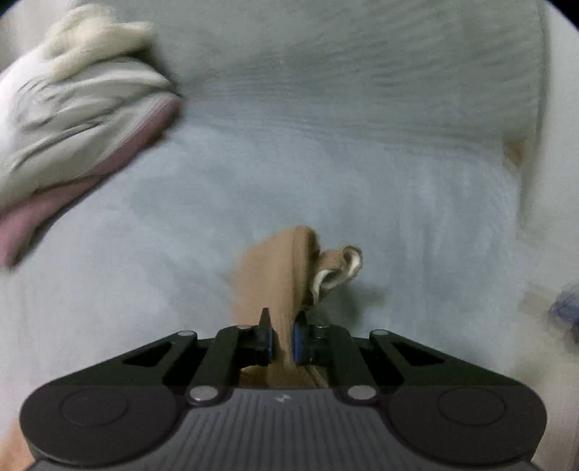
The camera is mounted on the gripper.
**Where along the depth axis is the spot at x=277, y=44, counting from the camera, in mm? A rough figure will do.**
approximately 325 mm

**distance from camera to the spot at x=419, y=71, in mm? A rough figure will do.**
approximately 291 mm

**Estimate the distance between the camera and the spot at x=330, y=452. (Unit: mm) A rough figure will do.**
approximately 40 mm

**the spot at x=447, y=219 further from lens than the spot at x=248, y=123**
no

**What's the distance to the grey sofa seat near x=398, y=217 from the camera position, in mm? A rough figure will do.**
approximately 282 mm

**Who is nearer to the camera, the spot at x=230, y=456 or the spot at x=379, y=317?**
the spot at x=230, y=456

